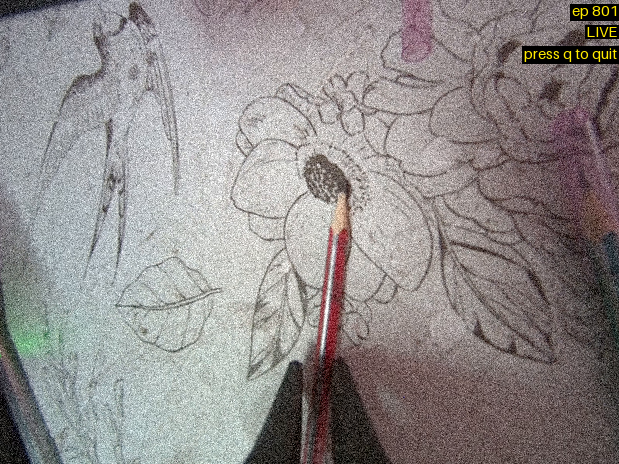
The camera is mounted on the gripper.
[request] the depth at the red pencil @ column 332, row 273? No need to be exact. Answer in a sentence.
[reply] It's roughly 10cm from the lens.
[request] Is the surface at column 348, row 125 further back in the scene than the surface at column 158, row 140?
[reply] No.
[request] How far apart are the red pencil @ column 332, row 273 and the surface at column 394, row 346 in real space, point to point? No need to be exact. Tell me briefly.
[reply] Just about 3cm.
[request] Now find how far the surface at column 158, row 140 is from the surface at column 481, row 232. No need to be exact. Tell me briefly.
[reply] ~15cm
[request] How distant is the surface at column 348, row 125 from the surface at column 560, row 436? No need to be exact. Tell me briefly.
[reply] Around 12cm, point to point.
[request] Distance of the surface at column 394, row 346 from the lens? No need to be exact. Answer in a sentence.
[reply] It's roughly 9cm from the lens.
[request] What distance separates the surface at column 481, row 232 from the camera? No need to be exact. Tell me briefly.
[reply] 9cm.
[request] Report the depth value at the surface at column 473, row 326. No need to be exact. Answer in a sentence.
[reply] It's 9cm away.
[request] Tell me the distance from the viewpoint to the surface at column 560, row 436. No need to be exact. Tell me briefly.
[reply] Around 8cm.
